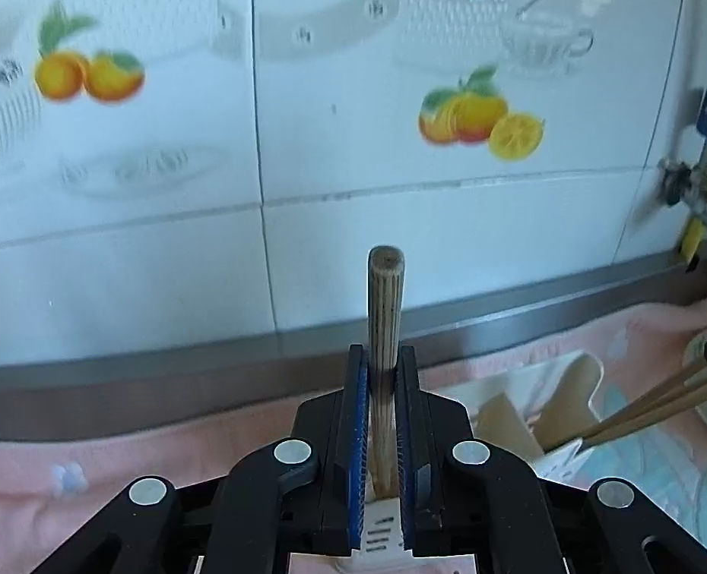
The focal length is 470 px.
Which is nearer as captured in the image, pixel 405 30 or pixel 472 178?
pixel 405 30

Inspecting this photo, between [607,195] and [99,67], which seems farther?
[607,195]

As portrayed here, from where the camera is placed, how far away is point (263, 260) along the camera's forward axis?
308mm

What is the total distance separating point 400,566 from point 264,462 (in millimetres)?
298

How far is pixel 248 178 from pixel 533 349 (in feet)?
0.950

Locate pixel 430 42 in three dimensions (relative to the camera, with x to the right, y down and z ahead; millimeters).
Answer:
(44, -142, 243)

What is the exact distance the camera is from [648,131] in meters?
0.329

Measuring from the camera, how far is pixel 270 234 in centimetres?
29.7

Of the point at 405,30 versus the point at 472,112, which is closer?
the point at 405,30

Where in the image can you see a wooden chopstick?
(383, 305)

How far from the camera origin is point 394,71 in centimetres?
25.0

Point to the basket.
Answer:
[561, 452]

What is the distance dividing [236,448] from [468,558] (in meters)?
0.199

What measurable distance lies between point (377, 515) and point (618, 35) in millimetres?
357

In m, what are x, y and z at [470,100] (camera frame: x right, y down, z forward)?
(0.073, -0.118, 0.274)

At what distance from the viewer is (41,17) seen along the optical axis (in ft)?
0.566

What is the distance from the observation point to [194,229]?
0.280 meters

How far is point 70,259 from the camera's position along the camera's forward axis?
26.5 centimetres

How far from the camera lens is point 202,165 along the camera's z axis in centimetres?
25.6
